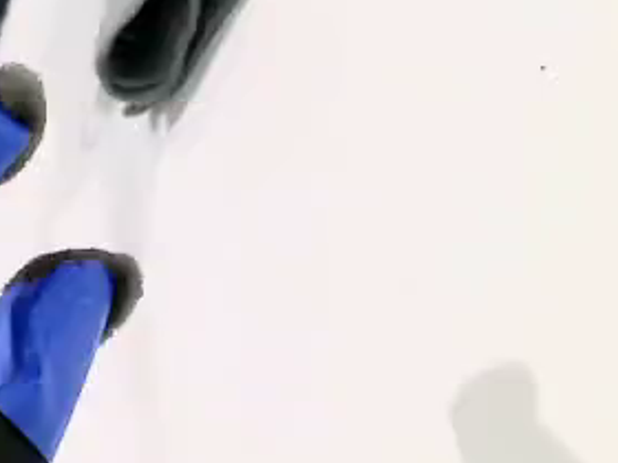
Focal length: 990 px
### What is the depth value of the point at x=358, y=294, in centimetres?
21.8

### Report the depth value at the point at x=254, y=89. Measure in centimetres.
29.6

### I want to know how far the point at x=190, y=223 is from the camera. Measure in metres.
0.309

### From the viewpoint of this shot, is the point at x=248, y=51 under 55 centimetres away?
yep

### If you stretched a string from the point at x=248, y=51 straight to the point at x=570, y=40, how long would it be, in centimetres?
14.7

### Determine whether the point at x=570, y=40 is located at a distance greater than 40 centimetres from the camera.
nope

